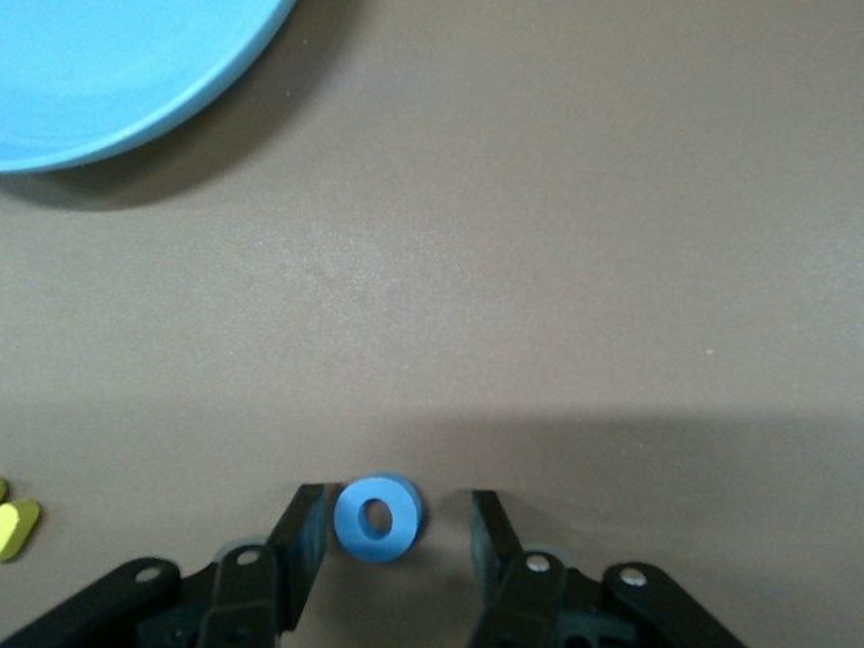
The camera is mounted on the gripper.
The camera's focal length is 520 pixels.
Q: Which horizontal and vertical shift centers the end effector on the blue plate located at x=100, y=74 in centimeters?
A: 10.4 cm to the left, 14.4 cm up.
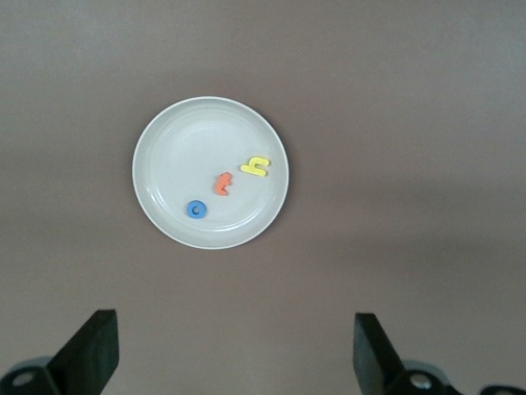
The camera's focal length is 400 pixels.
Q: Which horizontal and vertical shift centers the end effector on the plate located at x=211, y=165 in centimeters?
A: 5.7 cm to the left, 2.9 cm up.
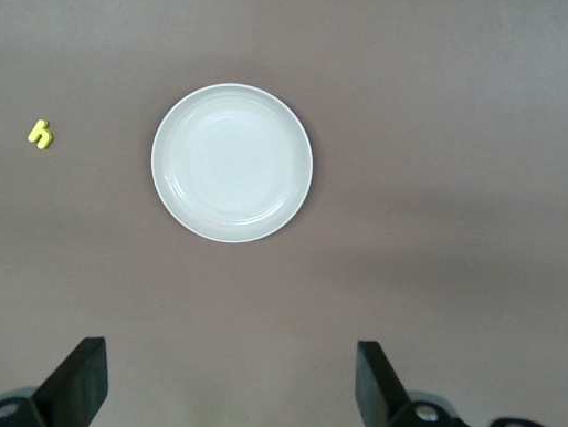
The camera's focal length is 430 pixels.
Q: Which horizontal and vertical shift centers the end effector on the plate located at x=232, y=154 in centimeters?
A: 2.5 cm to the left, 6.6 cm up.
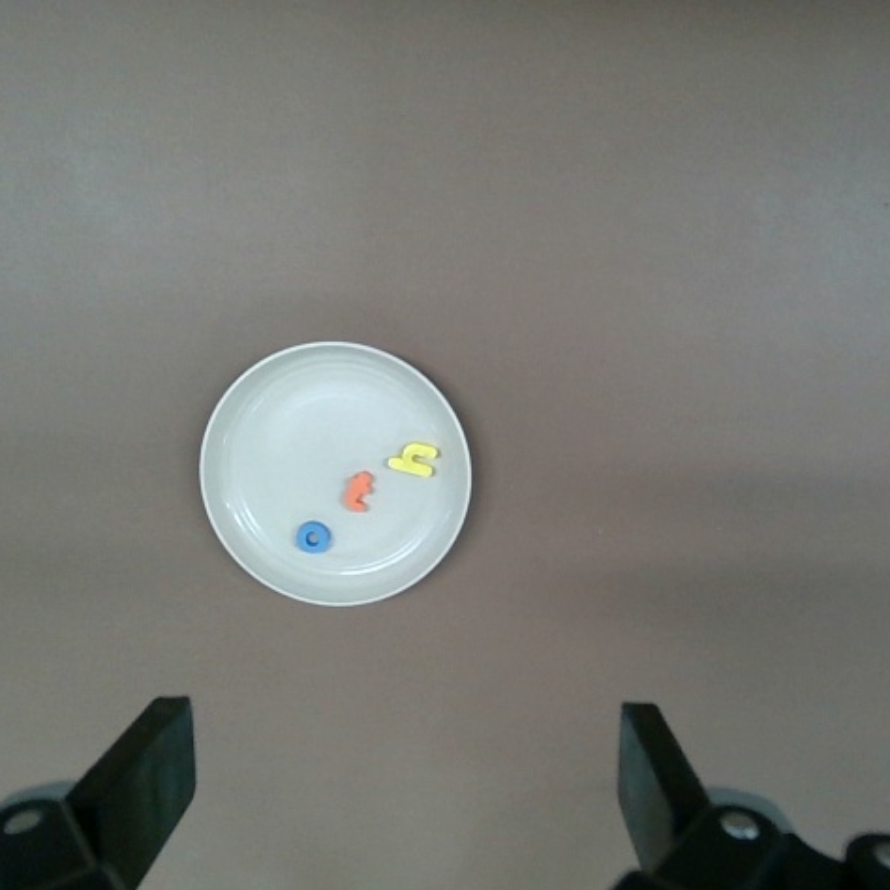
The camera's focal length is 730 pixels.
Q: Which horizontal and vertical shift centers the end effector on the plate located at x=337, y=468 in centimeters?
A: 8.0 cm to the left, 0.3 cm up.
